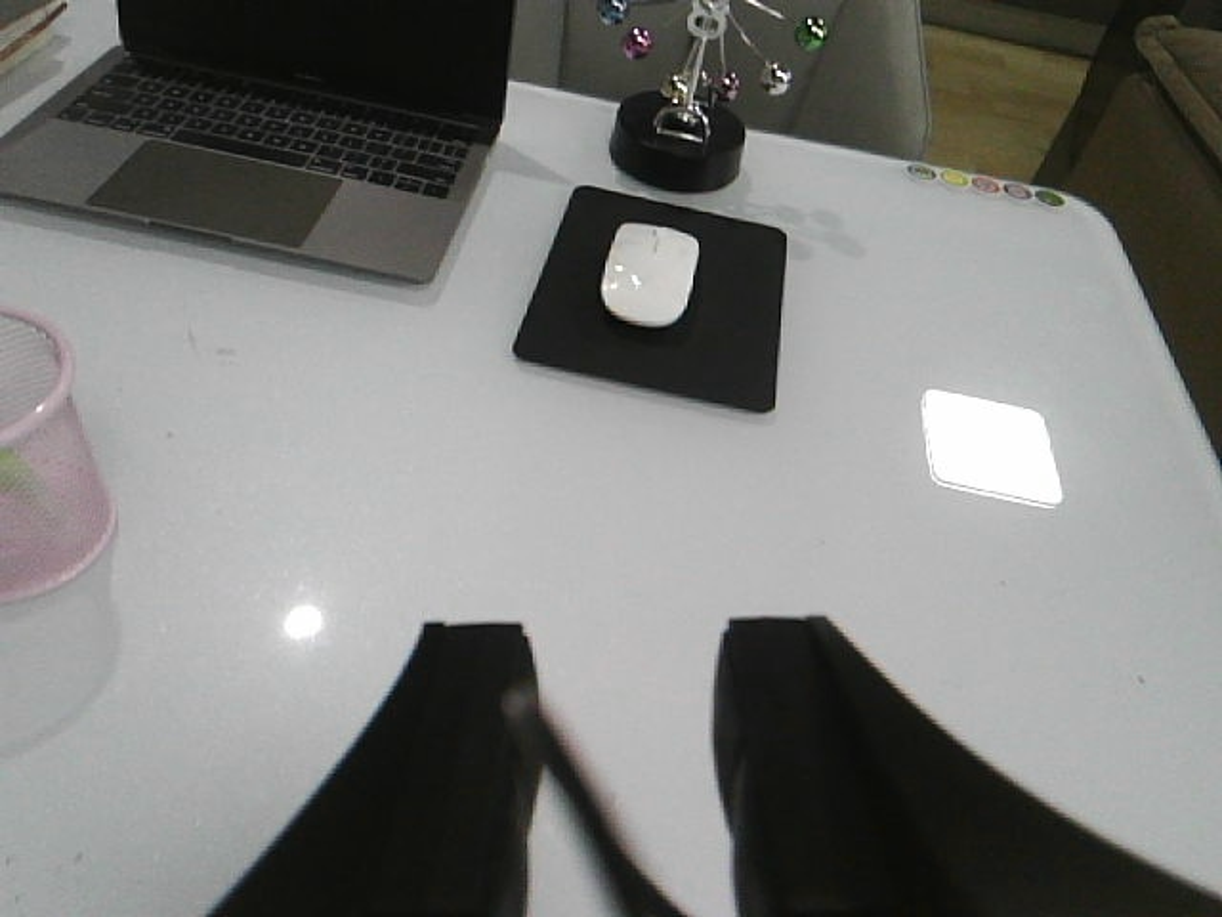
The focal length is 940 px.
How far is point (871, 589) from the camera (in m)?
0.488
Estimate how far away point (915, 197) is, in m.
0.770
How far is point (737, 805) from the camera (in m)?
0.092
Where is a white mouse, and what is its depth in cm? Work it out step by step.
Location: (652, 258)
Endpoints: (604, 266), (692, 284)
Span in the image = sqrt((692 - 604)^2 + (284 - 266)^2) = 90 px
Real span: about 5.8 cm
Distance from the camera = focal length * real span / span in the image = 940 * 5.8 / 90 = 60.6 cm
